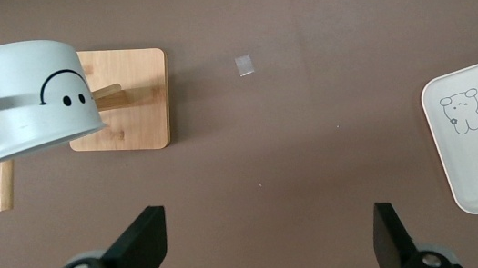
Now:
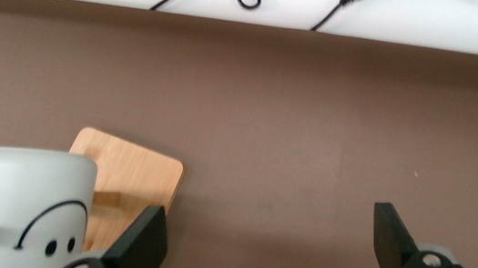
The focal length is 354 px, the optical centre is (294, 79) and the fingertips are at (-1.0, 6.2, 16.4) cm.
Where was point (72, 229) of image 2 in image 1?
[78, 89]
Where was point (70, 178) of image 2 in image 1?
[57, 55]
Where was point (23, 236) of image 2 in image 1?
[41, 96]
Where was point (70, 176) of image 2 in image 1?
[57, 54]
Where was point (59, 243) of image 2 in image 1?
[72, 98]
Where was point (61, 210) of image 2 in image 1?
[61, 76]
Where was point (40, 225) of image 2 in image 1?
[50, 88]
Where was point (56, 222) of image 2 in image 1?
[62, 84]
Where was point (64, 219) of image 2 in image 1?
[67, 82]
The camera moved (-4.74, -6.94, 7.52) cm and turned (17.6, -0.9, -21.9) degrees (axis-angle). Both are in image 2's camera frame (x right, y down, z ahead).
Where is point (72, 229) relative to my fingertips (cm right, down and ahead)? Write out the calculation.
In image 1: (78, 89)
Lens distortion: small
With the camera's turn undone = (78, 89) rotated by (-17.6, 0.9, 21.9) degrees = (72, 115)
Disparity in y = 115 - 229 = -114 px
Pixels from centre = 115 - 79 = 36 px
Depth = (focal length * move down - pixels from centre * move ahead) / disparity = (354 * (-6.94) - 36 * 7.52) / (-114) = (-2456.76 - 270.72) / (-114) = -2727.48 / (-114) = 23.9 cm
Right of the camera ≈ -15.1 cm
Down from the camera ≈ 10.3 cm
Offset = (right, down, depth) - fingertips = (-15.1, 10.3, 23.9) - (-1.0, 6.2, 16.4) = (-14.1, 4.1, 7.5) cm
Between the fingers? no
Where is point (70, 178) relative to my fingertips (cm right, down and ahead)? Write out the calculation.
In image 1: (57, 55)
Lens distortion: small
With the camera's turn undone = (57, 55) rotated by (-17.6, 0.9, 21.9) degrees = (73, 77)
Disparity in y = 77 - 178 = -101 px
Pixels from centre = 77 - 79 = -2 px
Depth = (focal length * move down - pixels from centre * move ahead) / disparity = (354 * (-6.94) - (-2) * 7.52) / (-101) = (-2456.76 - (-15.04)) / (-101) = -2441.72 / (-101) = 24.2 cm
Right of the camera ≈ -15.5 cm
Down from the camera ≈ 6.9 cm
Offset = (right, down, depth) - fingertips = (-15.5, 6.9, 24.2) - (-1.0, 6.2, 16.4) = (-14.5, 0.7, 7.8) cm
Between the fingers? no
